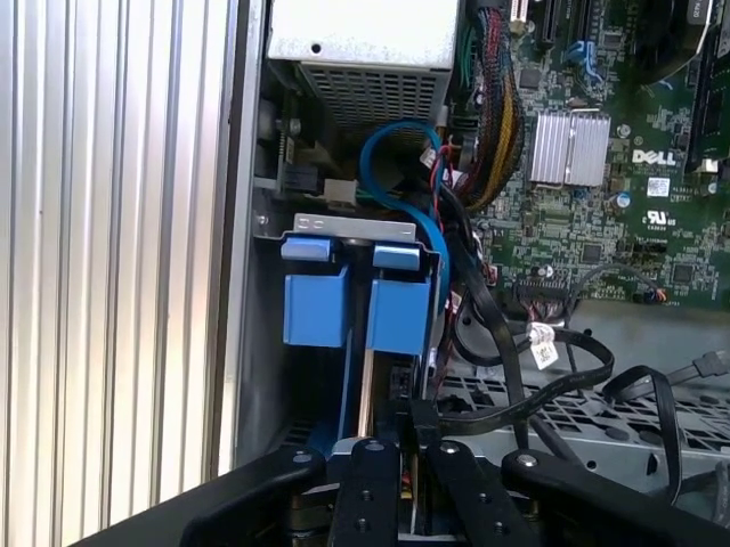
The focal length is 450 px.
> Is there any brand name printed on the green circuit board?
Yes, the word DELL is printed on it in white letters.
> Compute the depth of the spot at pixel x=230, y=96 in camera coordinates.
About 325 mm.
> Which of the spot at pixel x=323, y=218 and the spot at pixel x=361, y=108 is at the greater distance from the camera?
The spot at pixel x=361, y=108 is further.
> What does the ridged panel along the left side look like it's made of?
Shiny, silvery metal
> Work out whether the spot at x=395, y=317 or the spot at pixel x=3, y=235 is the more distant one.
The spot at pixel x=3, y=235 is further.
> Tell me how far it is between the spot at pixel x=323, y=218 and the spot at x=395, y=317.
Somewhere around 44 mm.
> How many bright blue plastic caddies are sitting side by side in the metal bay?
There are two blue caddies side by side.
